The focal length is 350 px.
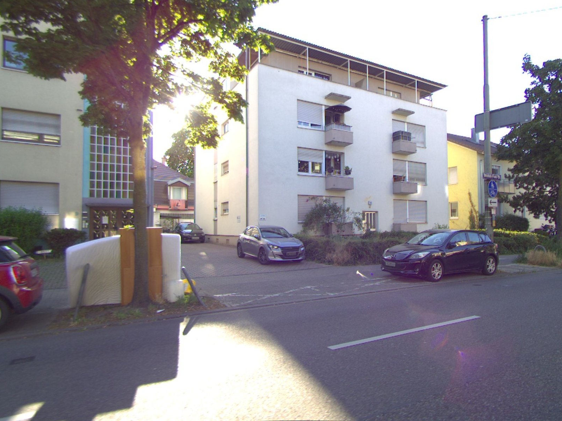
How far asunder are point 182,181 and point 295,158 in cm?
2053

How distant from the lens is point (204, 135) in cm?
937

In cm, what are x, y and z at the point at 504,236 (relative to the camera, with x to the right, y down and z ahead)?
(1276, 144, 1889)

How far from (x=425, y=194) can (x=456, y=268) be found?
56.4ft

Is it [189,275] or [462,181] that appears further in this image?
[462,181]

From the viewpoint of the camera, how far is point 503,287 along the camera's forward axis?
8106 mm

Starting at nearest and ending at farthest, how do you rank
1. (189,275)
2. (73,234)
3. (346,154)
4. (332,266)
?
1. (189,275)
2. (332,266)
3. (73,234)
4. (346,154)

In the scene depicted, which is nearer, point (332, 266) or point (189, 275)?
point (189, 275)

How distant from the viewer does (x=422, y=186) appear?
2596cm

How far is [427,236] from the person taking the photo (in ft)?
35.4

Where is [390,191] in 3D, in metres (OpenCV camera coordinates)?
(7.86, -1.31, 24.38)

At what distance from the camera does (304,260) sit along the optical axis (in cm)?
1389

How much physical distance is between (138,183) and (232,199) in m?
16.4

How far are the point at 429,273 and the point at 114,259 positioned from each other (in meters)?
7.96

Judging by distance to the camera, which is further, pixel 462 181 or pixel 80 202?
pixel 462 181

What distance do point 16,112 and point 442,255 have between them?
55.1 ft

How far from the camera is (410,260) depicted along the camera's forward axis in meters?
9.56

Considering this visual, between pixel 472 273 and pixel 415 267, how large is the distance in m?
2.52

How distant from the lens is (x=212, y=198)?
2760 centimetres

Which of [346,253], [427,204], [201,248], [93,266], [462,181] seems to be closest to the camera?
[93,266]

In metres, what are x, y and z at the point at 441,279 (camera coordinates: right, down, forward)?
(4.61, 1.90, 9.62)

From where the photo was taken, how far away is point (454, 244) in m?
10.2

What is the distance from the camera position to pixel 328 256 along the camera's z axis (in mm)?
13545
